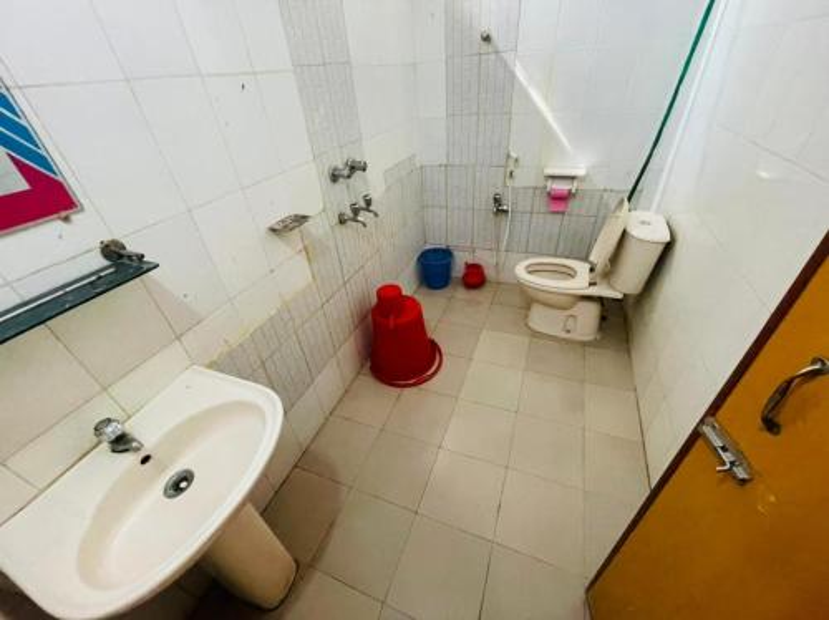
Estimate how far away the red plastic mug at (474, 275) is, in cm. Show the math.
Endpoints: (474, 262), (474, 289)
Real span ≈ 21.0 cm
Span in the image = 289 - 262 = 27 px
Focal length ≈ 350 px
Distance from the camera = focal length * real span / span in the image = 350 * 21.0 / 27 = 272.2 cm
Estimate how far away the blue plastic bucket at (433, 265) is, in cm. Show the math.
Endpoints: (435, 245), (435, 290)
Real span ≈ 34.0 cm
Span in the image = 290 - 245 = 45 px
Distance from the camera = focal length * real span / span in the image = 350 * 34.0 / 45 = 264.4 cm
